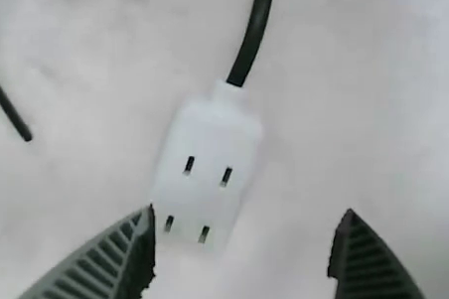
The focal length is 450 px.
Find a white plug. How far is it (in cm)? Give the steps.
Location: (205, 169)
Endpoints: (162, 152), (249, 181)
Size in pixels = sqrt((249 - 162)**2 + (181 - 152)**2) = 92 px
Real size ~ 3.4 cm
Distance = focal length * real size / size in pixels = 450 * 3.4 / 92 = 16.6 cm
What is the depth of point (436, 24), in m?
0.143
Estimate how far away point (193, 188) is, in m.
0.166
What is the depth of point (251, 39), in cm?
14.3
